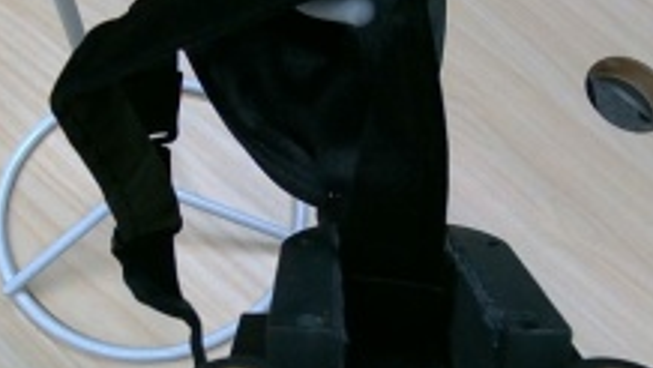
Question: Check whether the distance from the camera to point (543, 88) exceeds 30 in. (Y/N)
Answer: N

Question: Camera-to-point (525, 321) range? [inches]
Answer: 3.0

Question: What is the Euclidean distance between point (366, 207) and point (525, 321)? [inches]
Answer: 1.1

